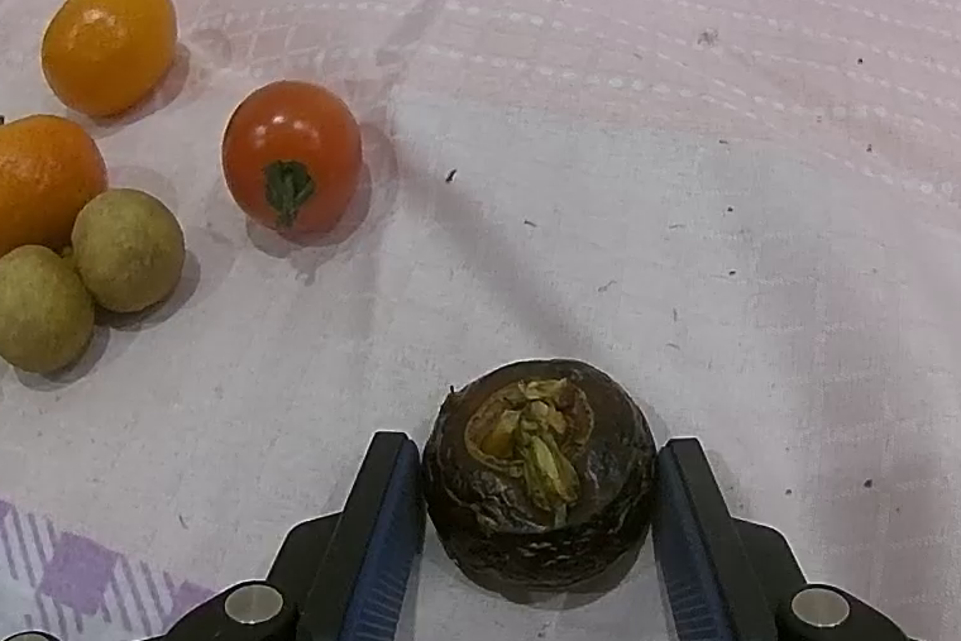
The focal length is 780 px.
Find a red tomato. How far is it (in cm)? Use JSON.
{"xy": [292, 157], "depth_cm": 14.3}
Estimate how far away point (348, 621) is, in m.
0.078
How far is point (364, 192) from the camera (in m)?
0.167
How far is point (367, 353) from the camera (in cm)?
14.1
